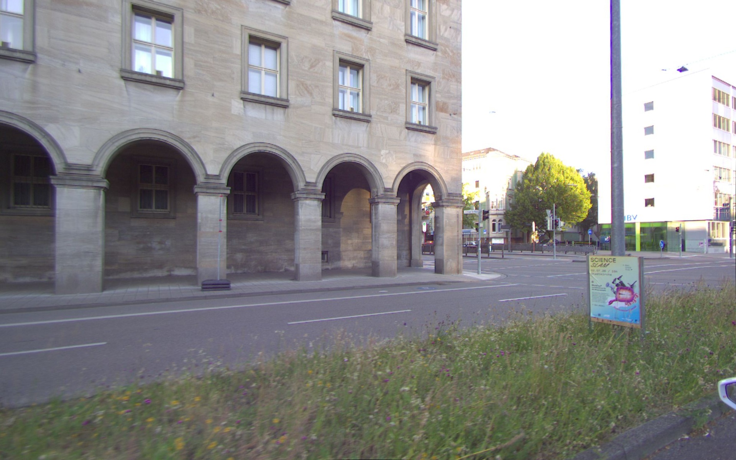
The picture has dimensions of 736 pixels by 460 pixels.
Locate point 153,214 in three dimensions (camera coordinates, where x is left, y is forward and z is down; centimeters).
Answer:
(875, 1521, -69)

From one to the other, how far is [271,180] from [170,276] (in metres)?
5.88

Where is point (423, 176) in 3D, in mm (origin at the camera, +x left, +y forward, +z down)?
(-2610, 18614, -2674)

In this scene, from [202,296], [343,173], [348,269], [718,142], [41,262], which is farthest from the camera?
[718,142]

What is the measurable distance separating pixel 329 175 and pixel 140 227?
8.55m

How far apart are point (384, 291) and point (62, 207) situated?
989 cm

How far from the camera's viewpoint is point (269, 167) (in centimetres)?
1757

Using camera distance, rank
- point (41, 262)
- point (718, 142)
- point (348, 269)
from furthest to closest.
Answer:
point (718, 142) → point (348, 269) → point (41, 262)

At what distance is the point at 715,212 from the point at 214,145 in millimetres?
52594

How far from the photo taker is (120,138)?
11769mm

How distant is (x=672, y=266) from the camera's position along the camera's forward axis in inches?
807

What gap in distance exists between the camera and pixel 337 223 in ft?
63.2

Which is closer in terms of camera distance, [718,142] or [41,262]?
[41,262]

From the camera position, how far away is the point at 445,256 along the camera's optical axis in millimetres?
18313

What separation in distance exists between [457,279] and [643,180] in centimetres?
5292

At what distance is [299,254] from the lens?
14680mm

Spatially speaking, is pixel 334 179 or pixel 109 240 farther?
pixel 334 179

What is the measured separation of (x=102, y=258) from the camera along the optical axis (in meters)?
14.3

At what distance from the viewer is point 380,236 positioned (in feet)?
54.1

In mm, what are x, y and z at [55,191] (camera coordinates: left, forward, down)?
(9182, 10997, -1160)

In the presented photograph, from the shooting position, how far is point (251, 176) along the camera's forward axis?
57.3 feet

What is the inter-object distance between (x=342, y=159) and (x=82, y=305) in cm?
987

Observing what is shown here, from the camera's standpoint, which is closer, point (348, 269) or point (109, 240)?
point (109, 240)
